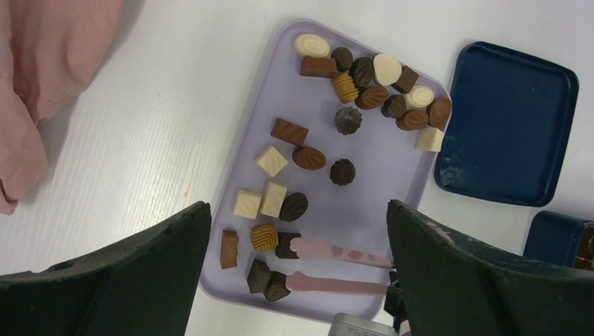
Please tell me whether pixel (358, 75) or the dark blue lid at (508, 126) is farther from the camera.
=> The dark blue lid at (508, 126), I'd say.
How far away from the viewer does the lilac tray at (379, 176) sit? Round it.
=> The lilac tray at (379, 176) sits about 0.35 m away.
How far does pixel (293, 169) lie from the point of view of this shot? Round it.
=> Estimated at 0.33 m.
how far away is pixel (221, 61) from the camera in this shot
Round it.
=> The depth is 0.30 m.
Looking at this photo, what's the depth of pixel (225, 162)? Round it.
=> Estimated at 0.31 m.
